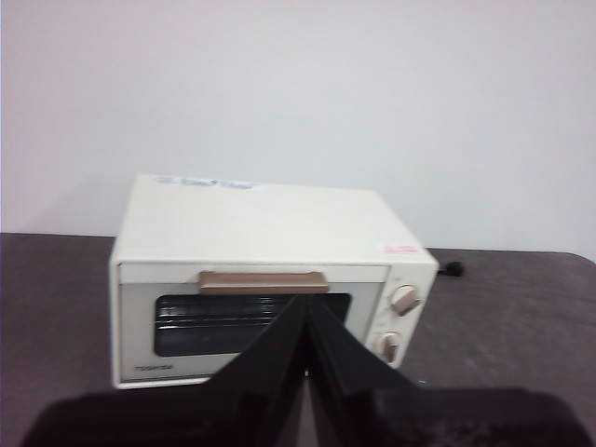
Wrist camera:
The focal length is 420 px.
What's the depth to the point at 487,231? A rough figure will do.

99 cm

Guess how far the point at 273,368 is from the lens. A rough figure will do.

9 cm

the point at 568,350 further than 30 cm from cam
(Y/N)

Y

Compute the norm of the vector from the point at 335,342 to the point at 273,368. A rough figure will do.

2 cm

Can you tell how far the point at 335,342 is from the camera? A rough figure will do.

10 cm

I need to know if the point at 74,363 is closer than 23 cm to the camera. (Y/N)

N

